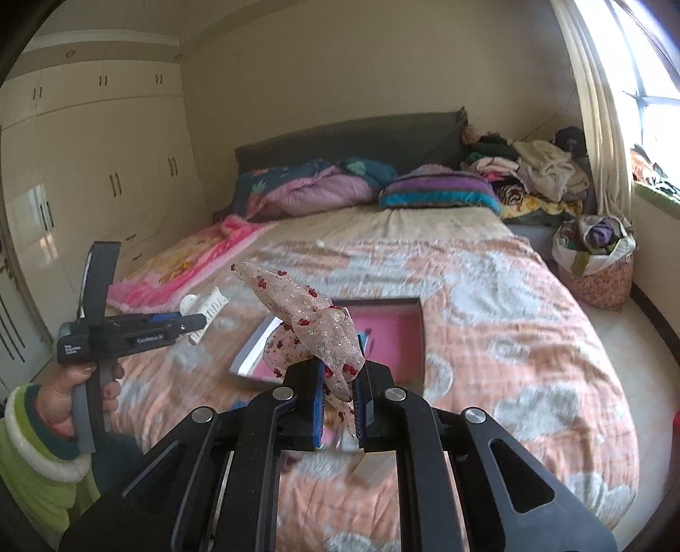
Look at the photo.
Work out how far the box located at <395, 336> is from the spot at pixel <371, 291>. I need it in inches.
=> 7 inches
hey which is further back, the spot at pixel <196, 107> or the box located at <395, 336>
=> the spot at pixel <196, 107>
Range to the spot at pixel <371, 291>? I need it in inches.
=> 24 inches
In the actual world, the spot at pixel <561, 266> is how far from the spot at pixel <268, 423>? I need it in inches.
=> 66 inches
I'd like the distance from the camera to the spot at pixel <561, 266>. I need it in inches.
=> 43 inches
